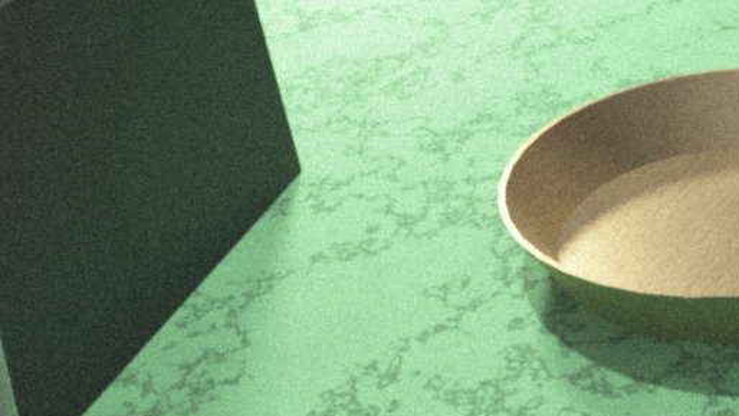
[request] Depth to the surface at (693,281), please. Tell me briefly.
[reply] Maybe 0.646m.
[request] Let me know the depth of the surface at (685,177). Answer in a sentence.
[reply] That's 0.736m.
[request] How much further from the lens than the surface at (502,115) is the surface at (282,66)? Answer in a sentence.
[reply] That's about 0.173m.
